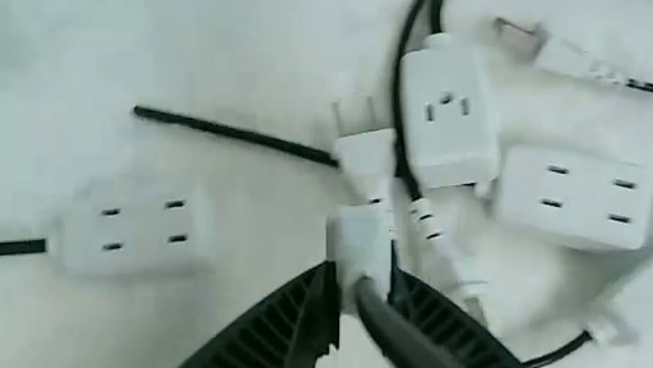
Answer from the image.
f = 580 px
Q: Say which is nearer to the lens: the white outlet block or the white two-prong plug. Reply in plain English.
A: the white two-prong plug
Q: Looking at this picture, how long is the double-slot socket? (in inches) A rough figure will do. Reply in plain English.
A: I'd put the double-slot socket at 2 in.
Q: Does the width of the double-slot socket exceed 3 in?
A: nope
